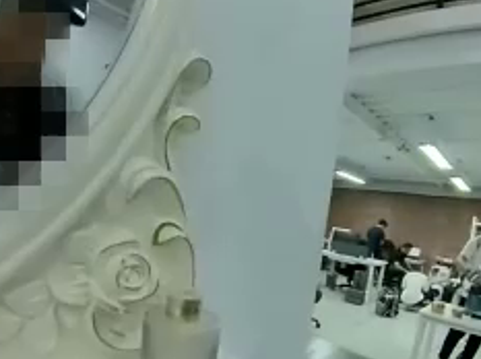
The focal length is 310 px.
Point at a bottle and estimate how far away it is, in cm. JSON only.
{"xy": [180, 337], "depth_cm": 23.2}
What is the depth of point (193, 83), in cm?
29.8
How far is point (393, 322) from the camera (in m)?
3.832
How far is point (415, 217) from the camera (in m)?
5.091
